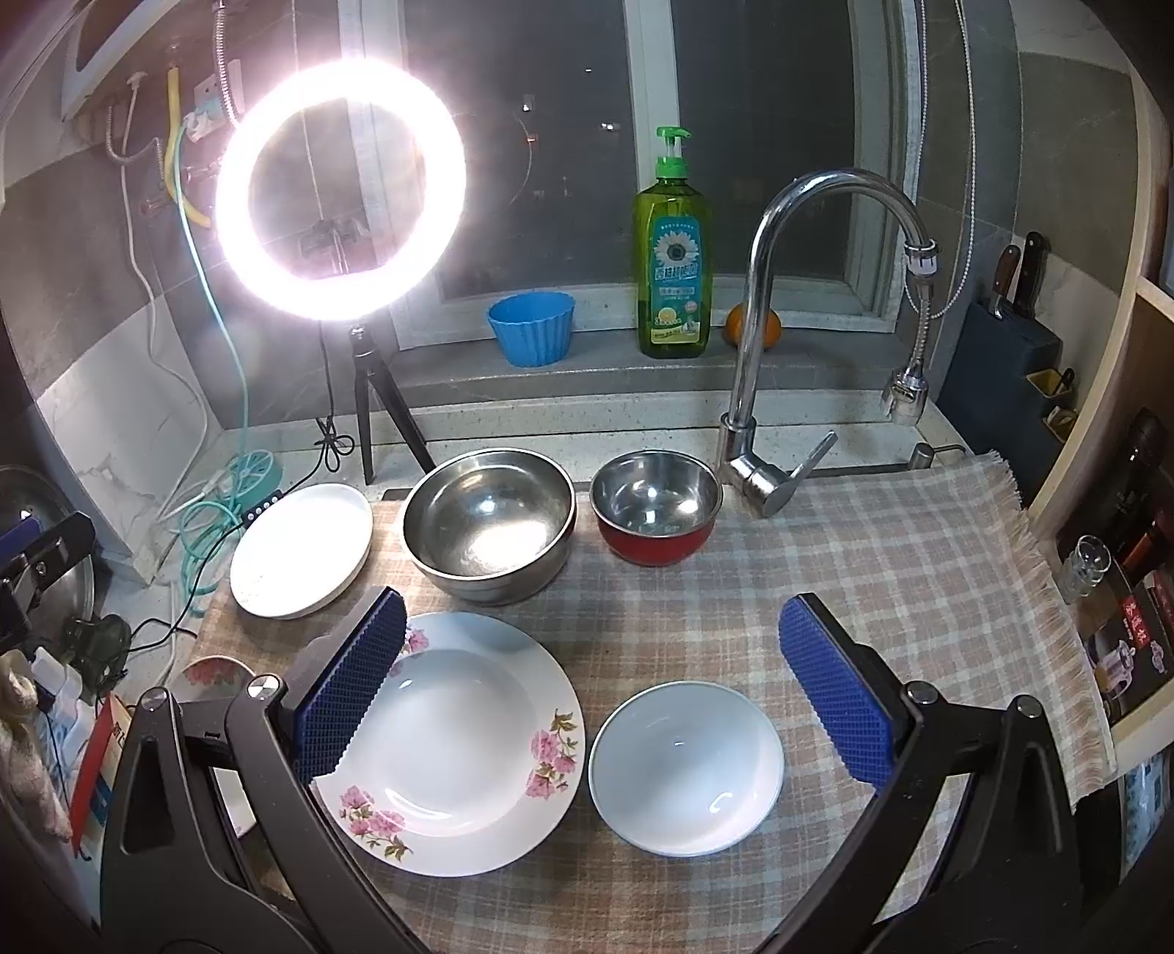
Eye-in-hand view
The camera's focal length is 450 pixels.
Q: For a two-finger grasp, how wide is the pale blue bowl? Report lengths in mm.
A: ~96 mm.
Q: Which is nearer in depth, the plaid cloth or the pale blue bowl?
A: The plaid cloth.
Q: Along the viewing direction, how far away is the sink tap? Report lengths in mm.
A: ~397 mm.
